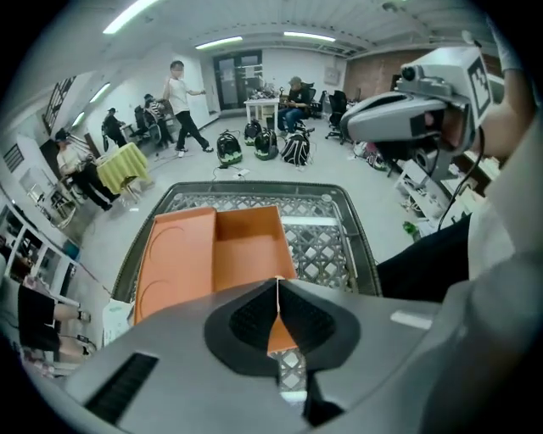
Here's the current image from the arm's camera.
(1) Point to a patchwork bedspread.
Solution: No patchwork bedspread visible
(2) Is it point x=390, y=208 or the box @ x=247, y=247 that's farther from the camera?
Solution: point x=390, y=208
